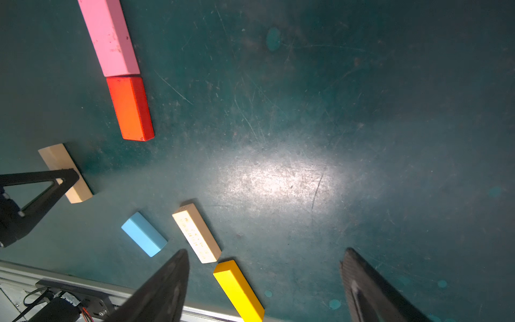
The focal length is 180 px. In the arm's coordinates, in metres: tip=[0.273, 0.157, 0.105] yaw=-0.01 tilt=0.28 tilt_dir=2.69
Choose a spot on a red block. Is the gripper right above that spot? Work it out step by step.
Red block: pixel (126, 87)
Going straight down, the gripper lands at: (284, 178)
Error right in the image: about -0.156 m
Error up in the image: about 0.080 m
Image right, in the arm's axes = (cos(yaw), sin(yaw)) = (cos(-0.01), sin(-0.01)) = (1.000, -0.010)
Image up, in the arm's axes = (-sin(yaw), cos(yaw)) = (0.010, 1.000)
Move = error right * image right + error up * image up = -0.156 * (1.000, -0.010) + 0.080 * (0.010, 1.000) = (-0.155, 0.082) m
Target = tip + move = (0.273, 0.157) + (-0.155, 0.082) = (0.118, 0.239) m
Length of the move = sqrt((-0.155)^2 + 0.082^2) = 0.175 m
Lined up (within 0.02 m)? 0.175 >= 0.02, so no
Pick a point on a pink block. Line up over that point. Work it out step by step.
Pink block: pixel (102, 12)
Going straight down, the gripper lands at: (284, 178)
Error right in the image: about -0.159 m
Error up in the image: about 0.136 m
Image right, in the arm's axes = (cos(yaw), sin(yaw)) = (cos(-0.01), sin(-0.01)) = (1.000, -0.010)
Image up, in the arm's axes = (-sin(yaw), cos(yaw)) = (0.010, 1.000)
Move = error right * image right + error up * image up = -0.159 * (1.000, -0.010) + 0.136 * (0.010, 1.000) = (-0.158, 0.138) m
Target = tip + move = (0.273, 0.157) + (-0.158, 0.138) = (0.115, 0.295) m
Length of the move = sqrt((-0.158)^2 + 0.138^2) = 0.210 m
Lined up to begin with (within 0.02 m)? 0.210 >= 0.02, so no
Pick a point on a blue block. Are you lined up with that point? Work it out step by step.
Blue block: pixel (140, 230)
Going straight down, the gripper lands at: (284, 178)
Error right in the image: about -0.190 m
Error up in the image: about -0.091 m
Image right, in the arm's axes = (cos(yaw), sin(yaw)) = (cos(-0.01), sin(-0.01)) = (1.000, -0.010)
Image up, in the arm's axes = (-sin(yaw), cos(yaw)) = (0.010, 1.000)
Move = error right * image right + error up * image up = -0.190 * (1.000, -0.010) + (-0.091) * (0.010, 1.000) = (-0.191, -0.089) m
Target = tip + move = (0.273, 0.157) + (-0.191, -0.089) = (0.082, 0.068) m
Length of the move = sqrt((-0.191)^2 + (-0.089)^2) = 0.211 m
Lined up (within 0.02 m)? 0.211 >= 0.02, so no
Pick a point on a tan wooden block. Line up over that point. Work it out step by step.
Tan wooden block: pixel (186, 216)
Going straight down, the gripper lands at: (284, 178)
Error right in the image: about -0.111 m
Error up in the image: about -0.054 m
Image right, in the arm's axes = (cos(yaw), sin(yaw)) = (cos(-0.01), sin(-0.01)) = (1.000, -0.010)
Image up, in the arm's axes = (-sin(yaw), cos(yaw)) = (0.010, 1.000)
Move = error right * image right + error up * image up = -0.111 * (1.000, -0.010) + (-0.054) * (0.010, 1.000) = (-0.112, -0.053) m
Target = tip + move = (0.273, 0.157) + (-0.112, -0.053) = (0.161, 0.104) m
Length of the move = sqrt((-0.112)^2 + (-0.053)^2) = 0.124 m
Lined up to begin with (within 0.02 m)? 0.124 >= 0.02, so no
